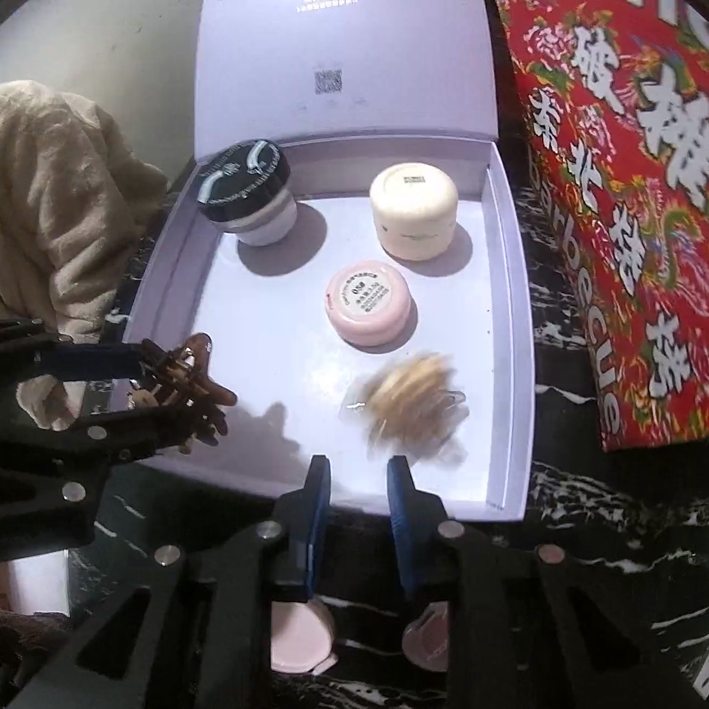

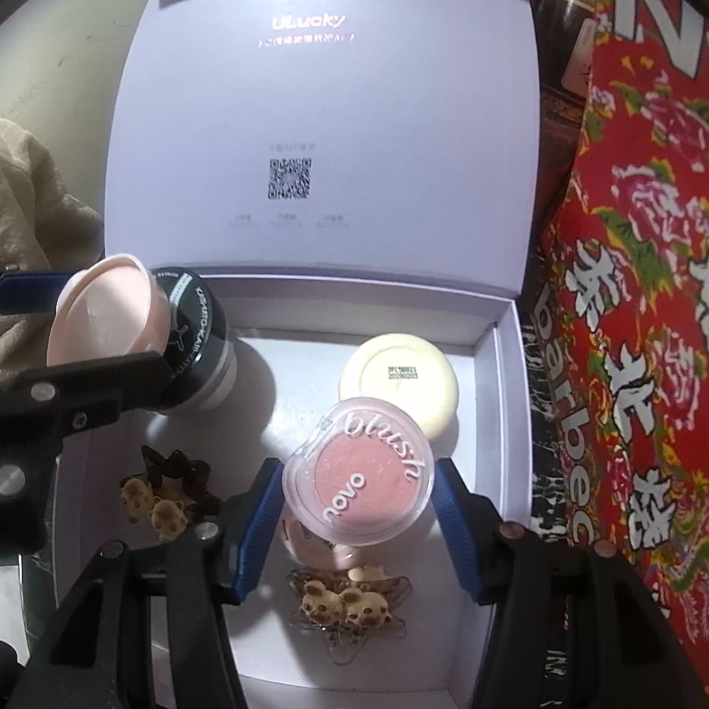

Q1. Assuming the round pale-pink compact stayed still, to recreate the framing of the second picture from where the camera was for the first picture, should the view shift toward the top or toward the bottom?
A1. Toward the top

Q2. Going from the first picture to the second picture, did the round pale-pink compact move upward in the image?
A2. No

